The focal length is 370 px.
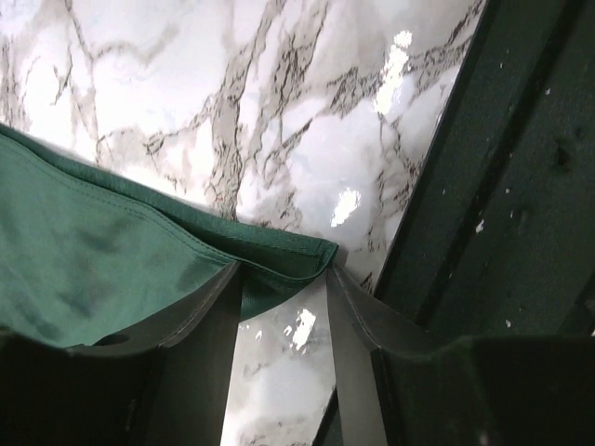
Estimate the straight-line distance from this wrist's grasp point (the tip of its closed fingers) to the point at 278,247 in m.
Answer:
0.014

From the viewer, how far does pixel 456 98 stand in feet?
0.419

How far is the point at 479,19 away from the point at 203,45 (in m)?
0.112

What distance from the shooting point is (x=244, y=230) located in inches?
6.43

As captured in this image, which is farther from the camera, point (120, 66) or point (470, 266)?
point (120, 66)

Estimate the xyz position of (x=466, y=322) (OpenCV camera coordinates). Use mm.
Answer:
(63, 36, 137)

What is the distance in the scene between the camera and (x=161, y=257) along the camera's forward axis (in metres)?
0.183

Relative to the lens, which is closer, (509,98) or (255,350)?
(509,98)

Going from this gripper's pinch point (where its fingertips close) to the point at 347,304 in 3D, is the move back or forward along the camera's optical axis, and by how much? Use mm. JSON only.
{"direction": "back", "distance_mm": 47}

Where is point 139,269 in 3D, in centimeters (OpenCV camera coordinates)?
(-8.4, 2.2, 19.0)

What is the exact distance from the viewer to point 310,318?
160 mm

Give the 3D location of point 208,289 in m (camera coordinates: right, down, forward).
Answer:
(-0.029, 0.019, 0.114)

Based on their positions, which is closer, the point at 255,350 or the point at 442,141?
the point at 442,141

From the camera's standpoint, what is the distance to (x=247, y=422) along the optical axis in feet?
0.591

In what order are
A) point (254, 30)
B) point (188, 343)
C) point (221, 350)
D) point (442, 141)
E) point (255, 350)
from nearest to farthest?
point (188, 343), point (221, 350), point (442, 141), point (254, 30), point (255, 350)

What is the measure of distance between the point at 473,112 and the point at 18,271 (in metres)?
0.270

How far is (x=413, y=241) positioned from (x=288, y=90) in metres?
0.079

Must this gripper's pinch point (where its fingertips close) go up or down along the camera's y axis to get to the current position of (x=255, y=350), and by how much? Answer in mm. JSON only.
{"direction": "down", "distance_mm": 40}

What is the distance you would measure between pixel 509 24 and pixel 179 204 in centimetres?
15.0

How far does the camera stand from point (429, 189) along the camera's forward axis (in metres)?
0.135

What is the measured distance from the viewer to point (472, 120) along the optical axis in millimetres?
127

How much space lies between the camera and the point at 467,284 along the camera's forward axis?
0.442ft

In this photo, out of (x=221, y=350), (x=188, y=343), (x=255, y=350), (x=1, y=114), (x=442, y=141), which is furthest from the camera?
(x=1, y=114)

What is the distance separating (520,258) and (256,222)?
0.105 meters

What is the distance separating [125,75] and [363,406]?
7.35 inches

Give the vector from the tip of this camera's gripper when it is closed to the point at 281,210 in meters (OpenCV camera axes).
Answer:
(-0.002, -0.026, 0.009)

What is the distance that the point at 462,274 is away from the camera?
0.135 m
